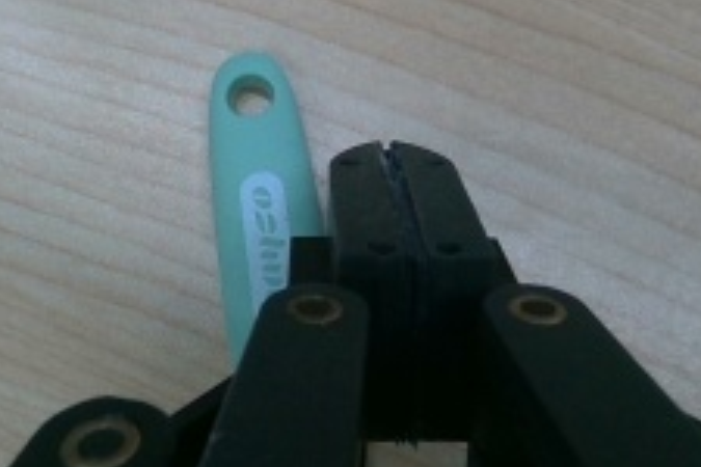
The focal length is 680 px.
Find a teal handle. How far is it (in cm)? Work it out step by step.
Pixel: (263, 185)
Edges: (213, 211), (315, 200)
Span in pixels = sqrt((315 - 213)^2 + (211 - 200)^2) = 103 px
True span ≈ 1.7 cm
Depth = focal length * true span / span in pixels = 680 * 1.7 / 103 = 11.2 cm
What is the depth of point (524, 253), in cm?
11.5
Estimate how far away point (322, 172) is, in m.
0.118
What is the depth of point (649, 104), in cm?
12.1
